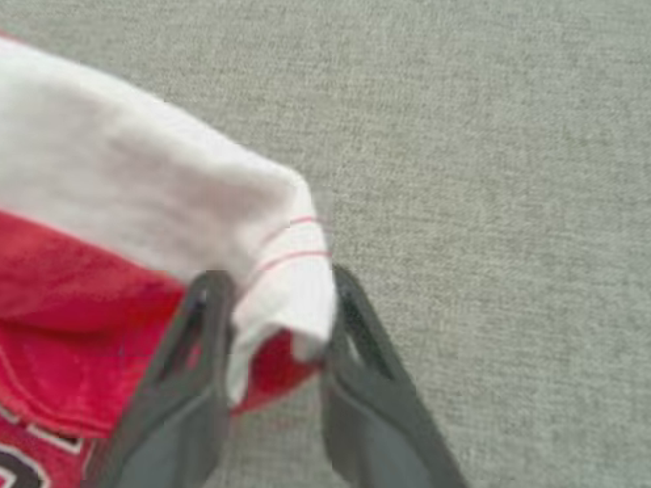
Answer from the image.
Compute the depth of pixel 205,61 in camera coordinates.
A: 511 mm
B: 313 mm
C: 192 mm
C: 192 mm

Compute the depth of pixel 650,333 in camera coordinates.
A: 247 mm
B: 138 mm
B: 138 mm

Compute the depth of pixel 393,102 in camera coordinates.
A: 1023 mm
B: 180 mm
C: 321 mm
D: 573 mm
B: 180 mm

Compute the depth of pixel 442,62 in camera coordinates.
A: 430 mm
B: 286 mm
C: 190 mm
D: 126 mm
C: 190 mm

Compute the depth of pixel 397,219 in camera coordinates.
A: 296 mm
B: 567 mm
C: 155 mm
C: 155 mm

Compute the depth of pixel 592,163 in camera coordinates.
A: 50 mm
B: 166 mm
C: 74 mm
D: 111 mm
B: 166 mm

